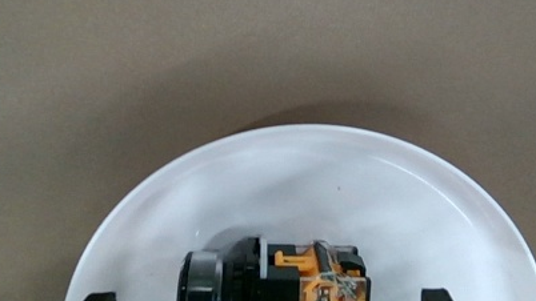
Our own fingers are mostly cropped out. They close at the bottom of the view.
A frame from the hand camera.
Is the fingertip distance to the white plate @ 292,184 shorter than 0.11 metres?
yes
